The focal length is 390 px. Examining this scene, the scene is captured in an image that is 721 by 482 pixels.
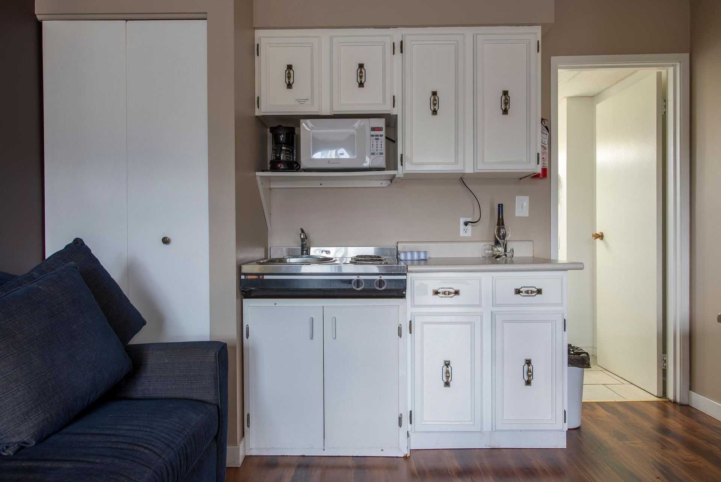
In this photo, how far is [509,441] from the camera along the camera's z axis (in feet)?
6.25

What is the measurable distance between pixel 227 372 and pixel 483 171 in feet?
5.29

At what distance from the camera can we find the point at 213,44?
181 centimetres

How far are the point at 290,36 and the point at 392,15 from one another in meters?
0.57

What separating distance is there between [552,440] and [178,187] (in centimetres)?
217

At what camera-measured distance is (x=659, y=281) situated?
2.51m

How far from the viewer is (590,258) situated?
3.48 m

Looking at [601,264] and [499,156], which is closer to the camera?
[499,156]

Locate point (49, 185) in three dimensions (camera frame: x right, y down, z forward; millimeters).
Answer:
(-1470, -263, 1848)

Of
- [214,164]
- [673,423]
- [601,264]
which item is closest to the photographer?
[214,164]

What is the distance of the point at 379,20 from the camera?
2.13m

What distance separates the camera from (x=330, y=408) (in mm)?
1847

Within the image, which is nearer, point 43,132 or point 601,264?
point 43,132

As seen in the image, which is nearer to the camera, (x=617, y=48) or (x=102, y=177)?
(x=102, y=177)

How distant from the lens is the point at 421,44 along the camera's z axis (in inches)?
82.8

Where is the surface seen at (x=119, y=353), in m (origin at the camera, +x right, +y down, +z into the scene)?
(-0.77, 0.36, 1.24)

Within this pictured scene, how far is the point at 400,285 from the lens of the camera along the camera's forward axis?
1835 millimetres

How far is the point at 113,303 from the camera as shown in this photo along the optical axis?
4.56 ft

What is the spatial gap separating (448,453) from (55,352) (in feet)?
5.44

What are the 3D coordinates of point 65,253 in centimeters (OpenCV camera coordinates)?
(-103, 5, 137)

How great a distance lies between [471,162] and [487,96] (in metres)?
0.36

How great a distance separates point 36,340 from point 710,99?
10.7 feet

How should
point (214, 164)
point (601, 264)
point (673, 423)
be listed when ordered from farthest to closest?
1. point (601, 264)
2. point (673, 423)
3. point (214, 164)
